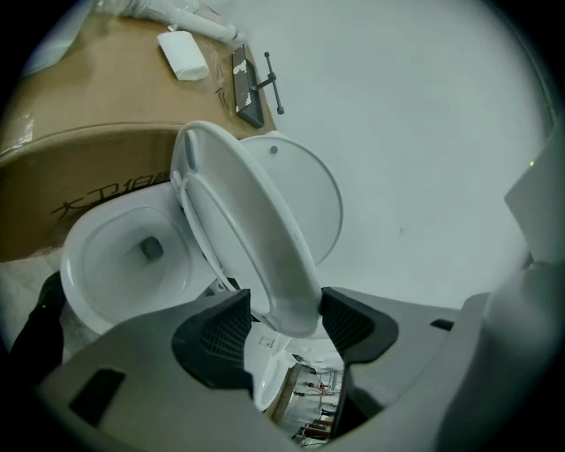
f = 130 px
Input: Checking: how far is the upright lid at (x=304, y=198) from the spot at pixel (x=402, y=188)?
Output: 38.5 cm
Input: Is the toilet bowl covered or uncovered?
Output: Uncovered
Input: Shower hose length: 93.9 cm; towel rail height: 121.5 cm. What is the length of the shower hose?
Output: The shower hose is 93.9 cm long.
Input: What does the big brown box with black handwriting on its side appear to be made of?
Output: Cardboard
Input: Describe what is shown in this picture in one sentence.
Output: A gripper with black fingertips is at a white toilet with its seat raised, next to a large brown cardboard box with a few items on top.
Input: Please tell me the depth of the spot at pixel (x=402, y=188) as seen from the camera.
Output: 36.2 cm
